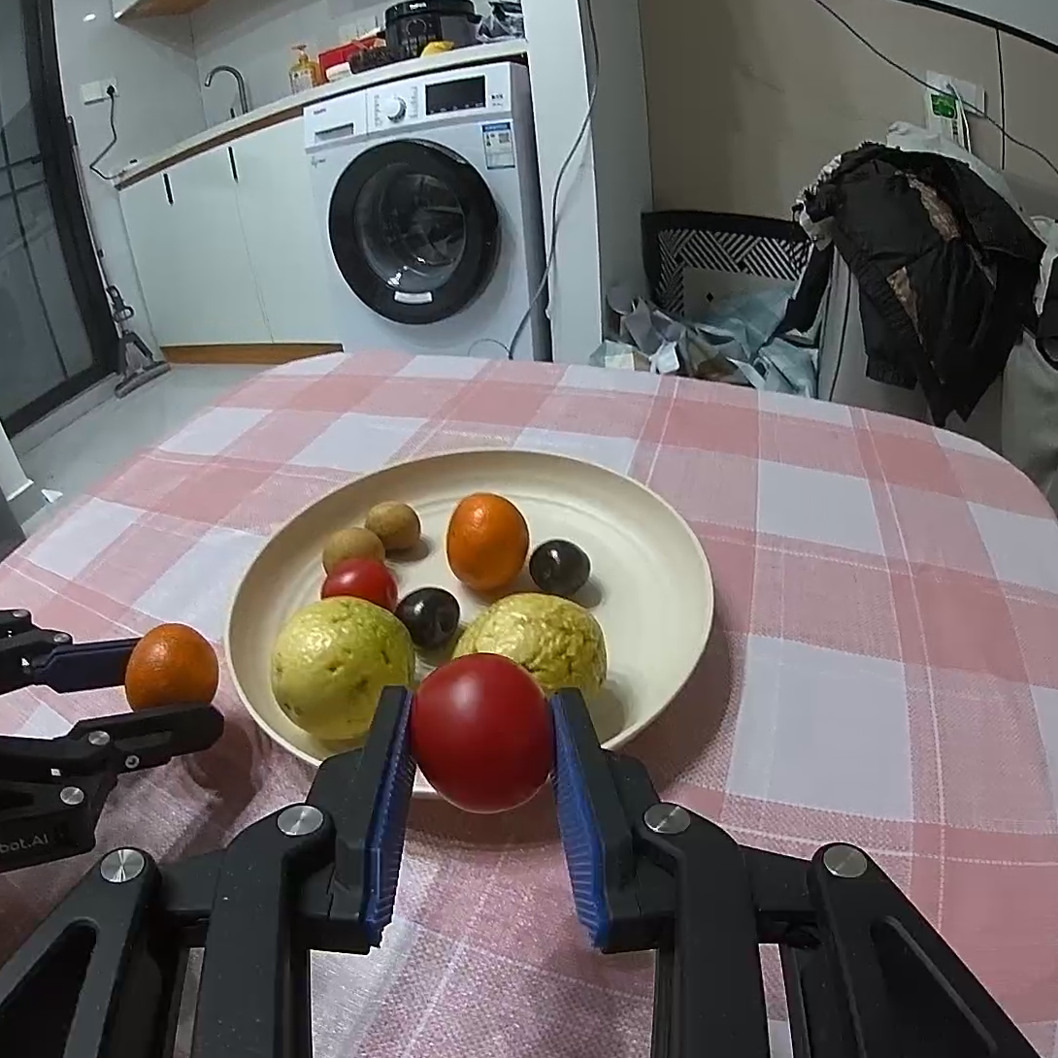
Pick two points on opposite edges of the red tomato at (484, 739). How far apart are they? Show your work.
Actual span: about 3.1 cm
Edges: (452, 661), (512, 807)
Span in pixels = sqrt((512 - 452)^2 + (807 - 661)^2) = 158 px
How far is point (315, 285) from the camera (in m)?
1.702
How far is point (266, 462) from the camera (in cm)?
39.9
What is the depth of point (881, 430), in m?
0.348
